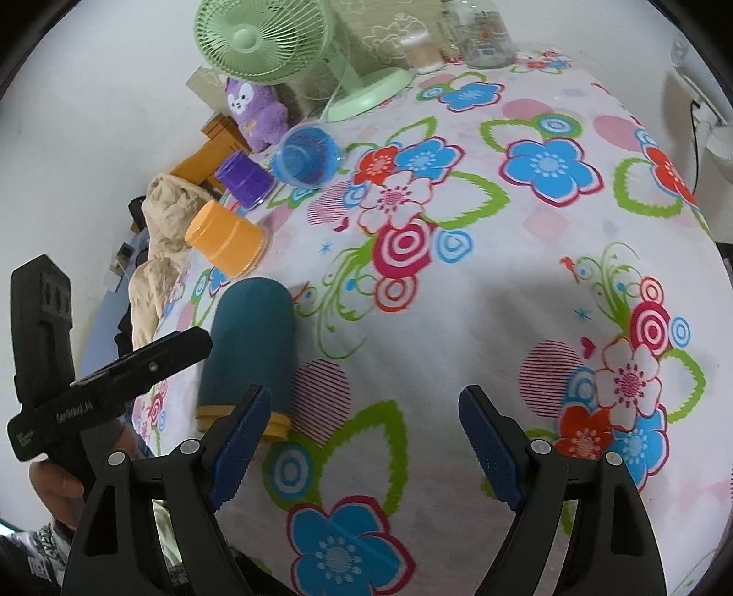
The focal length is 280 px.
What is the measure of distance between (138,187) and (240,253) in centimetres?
103.6

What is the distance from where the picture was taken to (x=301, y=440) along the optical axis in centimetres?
16.7

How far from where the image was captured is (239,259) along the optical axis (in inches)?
10.86

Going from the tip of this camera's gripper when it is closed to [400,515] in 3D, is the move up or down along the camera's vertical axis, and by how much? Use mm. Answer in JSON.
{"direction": "down", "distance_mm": 66}

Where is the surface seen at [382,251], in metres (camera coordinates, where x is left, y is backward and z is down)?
(-0.014, -0.201, -0.045)

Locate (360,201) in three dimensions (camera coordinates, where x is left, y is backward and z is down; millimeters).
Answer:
(3, -243, -102)

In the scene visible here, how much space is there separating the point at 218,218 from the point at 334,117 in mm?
294

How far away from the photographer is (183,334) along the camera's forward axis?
0.429ft

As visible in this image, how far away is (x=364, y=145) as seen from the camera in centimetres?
29.3

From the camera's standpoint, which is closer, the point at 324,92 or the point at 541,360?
the point at 541,360

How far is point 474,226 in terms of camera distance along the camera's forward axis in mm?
168

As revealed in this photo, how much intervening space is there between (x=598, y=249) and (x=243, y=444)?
0.644 feet

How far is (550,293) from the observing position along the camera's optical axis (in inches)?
4.94

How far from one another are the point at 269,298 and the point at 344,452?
0.371 ft

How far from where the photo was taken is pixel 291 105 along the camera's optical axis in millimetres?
504

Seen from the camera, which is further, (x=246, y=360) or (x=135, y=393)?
(x=246, y=360)

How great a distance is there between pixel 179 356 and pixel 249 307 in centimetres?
6.3

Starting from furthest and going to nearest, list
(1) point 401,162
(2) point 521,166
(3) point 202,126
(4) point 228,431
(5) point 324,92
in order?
(3) point 202,126, (5) point 324,92, (1) point 401,162, (2) point 521,166, (4) point 228,431

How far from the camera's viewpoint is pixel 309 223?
10.66 inches

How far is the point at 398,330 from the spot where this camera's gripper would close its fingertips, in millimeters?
50

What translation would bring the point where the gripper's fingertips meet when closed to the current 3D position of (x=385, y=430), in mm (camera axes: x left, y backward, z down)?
(-10, -14, 27)

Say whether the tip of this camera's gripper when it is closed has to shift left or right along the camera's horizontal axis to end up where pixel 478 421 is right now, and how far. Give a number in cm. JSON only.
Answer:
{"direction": "right", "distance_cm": 4.0}

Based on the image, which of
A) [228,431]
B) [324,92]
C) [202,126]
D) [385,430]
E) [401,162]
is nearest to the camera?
[228,431]

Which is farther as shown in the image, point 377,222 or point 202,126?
point 202,126

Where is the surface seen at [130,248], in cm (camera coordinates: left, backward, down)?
(119.9, -105.0, -33.7)

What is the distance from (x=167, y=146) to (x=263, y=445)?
943 mm

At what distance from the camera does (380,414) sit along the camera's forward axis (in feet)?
0.489
